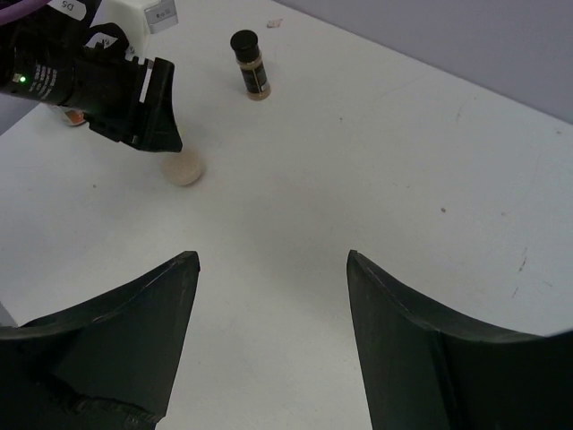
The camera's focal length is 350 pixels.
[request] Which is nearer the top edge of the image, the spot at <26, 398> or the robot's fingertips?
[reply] the robot's fingertips
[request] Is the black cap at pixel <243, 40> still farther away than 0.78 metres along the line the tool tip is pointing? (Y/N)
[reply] N
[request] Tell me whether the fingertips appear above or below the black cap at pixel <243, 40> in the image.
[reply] below
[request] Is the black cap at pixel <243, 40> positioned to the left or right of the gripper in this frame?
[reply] left
